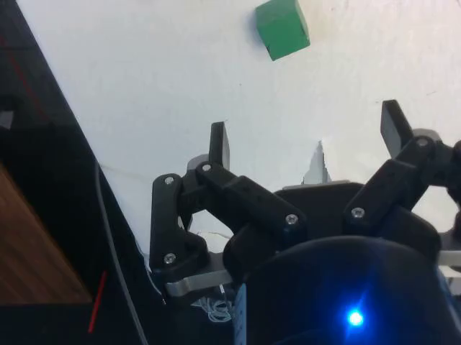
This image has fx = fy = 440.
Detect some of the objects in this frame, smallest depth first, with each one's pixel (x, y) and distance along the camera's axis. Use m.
- green cube: [282, 25], 0.504 m
- brown wooden board: [33, 269], 1.025 m
- white cable bundle: [217, 310], 1.059 m

